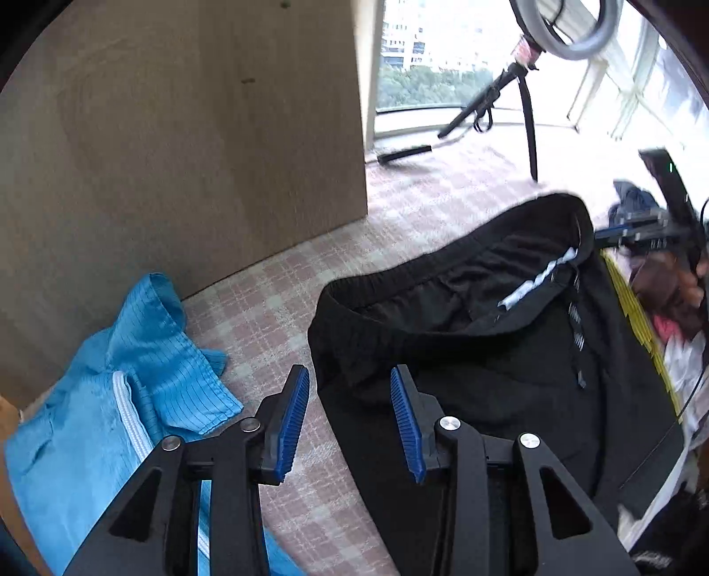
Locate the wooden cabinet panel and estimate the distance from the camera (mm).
(x=177, y=155), 139mm
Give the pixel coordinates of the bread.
no bread in view
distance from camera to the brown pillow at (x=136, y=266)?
no brown pillow in view
